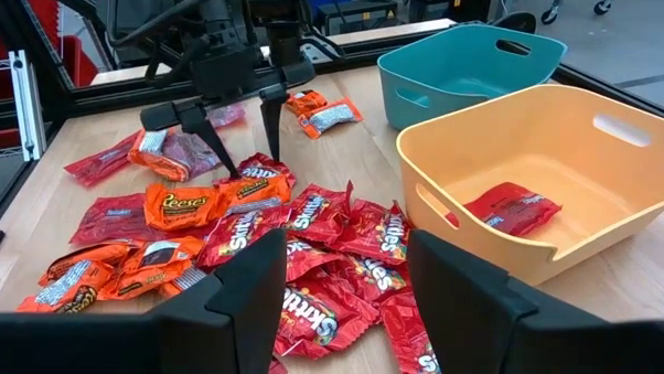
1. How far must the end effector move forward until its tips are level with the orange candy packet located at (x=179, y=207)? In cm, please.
Approx. 21.4 cm
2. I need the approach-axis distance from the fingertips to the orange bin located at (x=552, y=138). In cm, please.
Approx. 25.4 cm
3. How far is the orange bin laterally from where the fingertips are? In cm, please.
Right: 22.8 cm
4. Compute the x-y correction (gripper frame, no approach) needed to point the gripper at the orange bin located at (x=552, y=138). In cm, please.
Right: 22.8 cm, down: 3.3 cm
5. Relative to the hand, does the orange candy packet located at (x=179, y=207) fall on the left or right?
Left
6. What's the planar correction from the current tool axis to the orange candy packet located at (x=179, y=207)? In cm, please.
Left: 14.1 cm, down: 9.2 cm
